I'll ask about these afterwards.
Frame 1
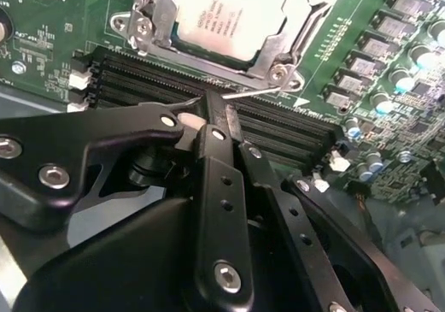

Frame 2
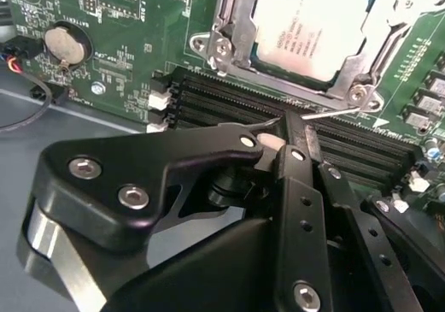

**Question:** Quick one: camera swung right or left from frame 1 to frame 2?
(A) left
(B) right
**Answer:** A

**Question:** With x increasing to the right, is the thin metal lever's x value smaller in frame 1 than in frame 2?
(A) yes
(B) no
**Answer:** A

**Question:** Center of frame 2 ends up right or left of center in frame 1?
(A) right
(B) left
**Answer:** B

